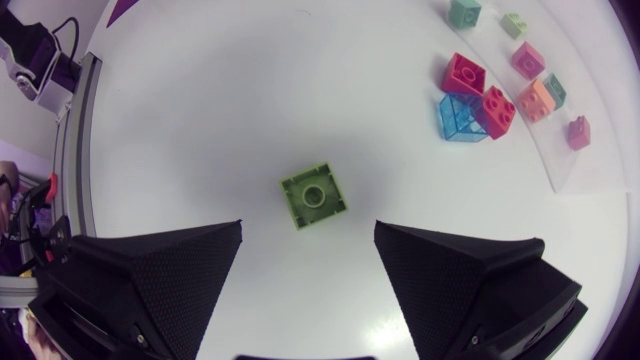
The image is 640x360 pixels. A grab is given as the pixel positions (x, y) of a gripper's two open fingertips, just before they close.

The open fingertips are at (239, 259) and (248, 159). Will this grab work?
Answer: No

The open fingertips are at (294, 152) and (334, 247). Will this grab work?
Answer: Yes

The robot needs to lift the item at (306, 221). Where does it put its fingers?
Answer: [[277, 214], [354, 181]]

